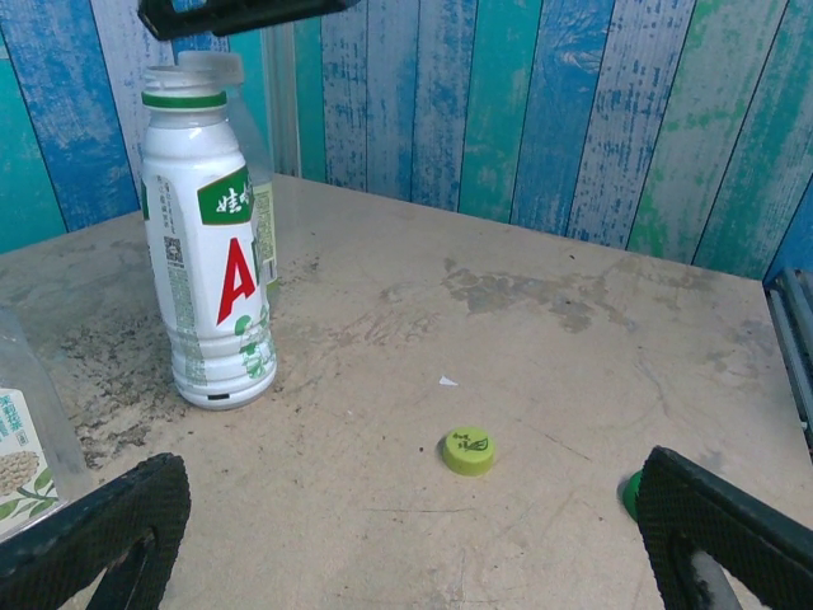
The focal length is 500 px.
Before I do anything, I need to know how wide the yellow-green cap at <469, 450> is. Report lengths in centimeters. -> 3.1 cm
Is the small white scrap at <445, 379> nearer to the camera than the yellow-green cap at <469, 450>, or the other way round? -> The yellow-green cap
Between the yellow-green cap at <469, 450> and the small white scrap at <445, 379>, how far is it, in centimeters? -> 8.1 cm
